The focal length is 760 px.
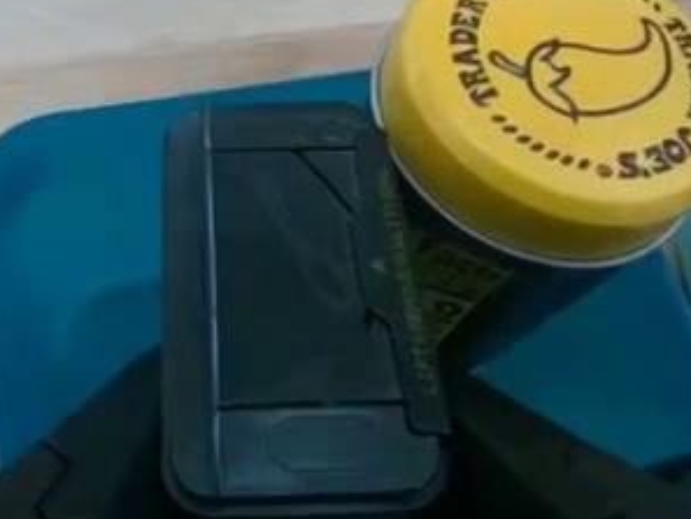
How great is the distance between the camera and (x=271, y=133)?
98 millimetres

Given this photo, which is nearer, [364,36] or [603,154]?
[603,154]

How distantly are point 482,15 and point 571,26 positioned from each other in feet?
0.041

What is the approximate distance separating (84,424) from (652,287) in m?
0.114

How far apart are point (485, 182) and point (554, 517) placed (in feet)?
0.155

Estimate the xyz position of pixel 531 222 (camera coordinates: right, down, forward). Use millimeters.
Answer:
(23, -5, 102)

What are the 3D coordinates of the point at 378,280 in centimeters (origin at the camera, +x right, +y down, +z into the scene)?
(0.3, 0.2, 8.8)

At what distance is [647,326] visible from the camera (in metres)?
0.151

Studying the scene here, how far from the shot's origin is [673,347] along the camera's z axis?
149mm

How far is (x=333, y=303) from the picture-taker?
0.085 metres

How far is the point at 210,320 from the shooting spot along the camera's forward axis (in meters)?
0.082

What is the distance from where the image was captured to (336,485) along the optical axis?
0.075 meters

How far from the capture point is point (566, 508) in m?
0.066

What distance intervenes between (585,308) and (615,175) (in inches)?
2.20

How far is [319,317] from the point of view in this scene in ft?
0.276

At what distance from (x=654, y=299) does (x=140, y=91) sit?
0.499 ft

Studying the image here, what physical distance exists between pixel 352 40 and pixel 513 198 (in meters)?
0.163

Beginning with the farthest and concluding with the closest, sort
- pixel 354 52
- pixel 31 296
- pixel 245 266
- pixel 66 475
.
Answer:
pixel 354 52 → pixel 31 296 → pixel 245 266 → pixel 66 475

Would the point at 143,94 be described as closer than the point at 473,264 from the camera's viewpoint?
No

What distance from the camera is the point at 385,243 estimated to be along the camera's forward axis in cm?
9.1

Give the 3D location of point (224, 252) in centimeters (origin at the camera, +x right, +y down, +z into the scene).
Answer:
(-1.4, -0.1, 8.7)

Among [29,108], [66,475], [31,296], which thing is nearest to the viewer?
[66,475]

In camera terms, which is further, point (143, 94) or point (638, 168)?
point (143, 94)
